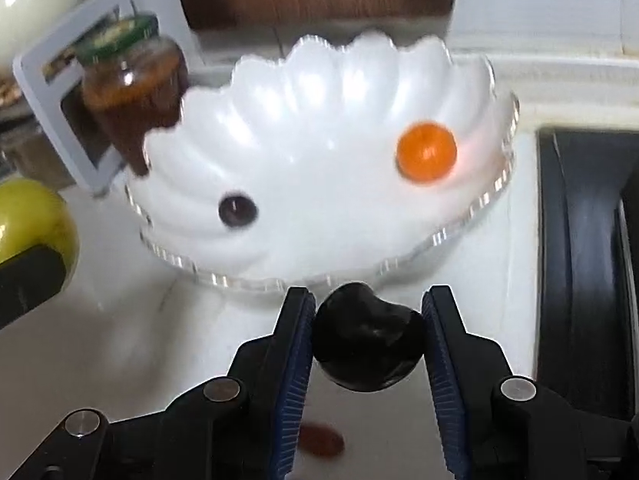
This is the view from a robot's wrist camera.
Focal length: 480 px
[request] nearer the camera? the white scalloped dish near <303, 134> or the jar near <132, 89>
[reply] The jar
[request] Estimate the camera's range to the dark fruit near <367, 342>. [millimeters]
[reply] Approx. 107 millimeters
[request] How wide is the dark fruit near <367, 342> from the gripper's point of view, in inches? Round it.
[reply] Approx. 1 inch
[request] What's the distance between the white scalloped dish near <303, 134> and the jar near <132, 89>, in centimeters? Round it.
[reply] Approx. 16 centimeters
